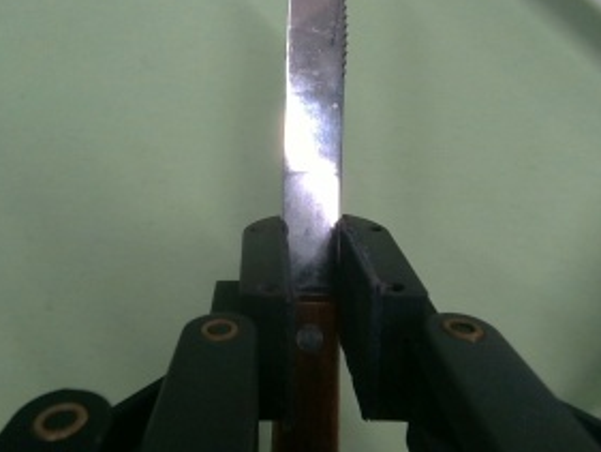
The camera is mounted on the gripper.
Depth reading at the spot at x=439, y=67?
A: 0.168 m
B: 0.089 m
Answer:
A: 0.168 m
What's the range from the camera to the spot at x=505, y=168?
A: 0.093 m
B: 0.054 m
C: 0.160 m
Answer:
C: 0.160 m
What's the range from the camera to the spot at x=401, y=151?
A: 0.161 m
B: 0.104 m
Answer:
A: 0.161 m
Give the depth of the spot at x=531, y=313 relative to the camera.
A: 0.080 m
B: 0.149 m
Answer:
B: 0.149 m
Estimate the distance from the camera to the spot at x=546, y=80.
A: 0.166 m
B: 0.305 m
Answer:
A: 0.166 m
